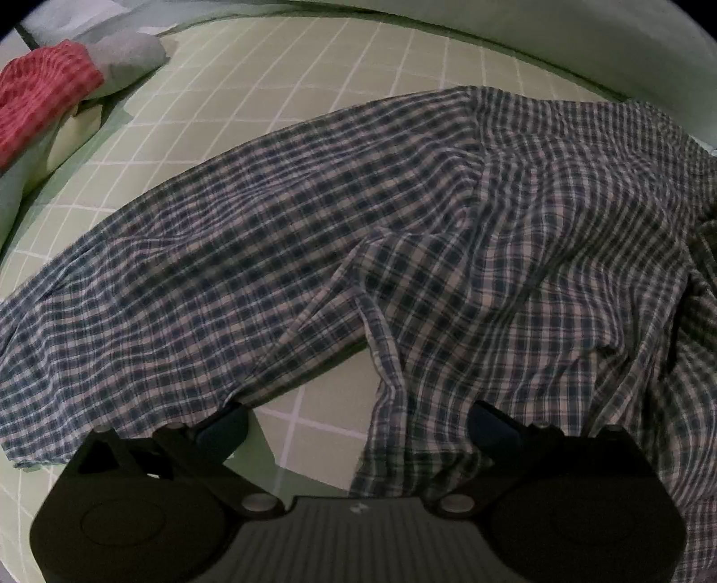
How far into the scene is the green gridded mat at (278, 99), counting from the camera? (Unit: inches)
8 inches or so.
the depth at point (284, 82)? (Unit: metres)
Maybe 0.21 metres.
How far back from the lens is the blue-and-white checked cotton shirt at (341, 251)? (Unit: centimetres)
16 centimetres from the camera.
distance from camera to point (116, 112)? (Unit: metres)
Maybe 0.22 metres.
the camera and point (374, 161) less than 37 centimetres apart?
Yes
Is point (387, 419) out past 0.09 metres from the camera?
Yes
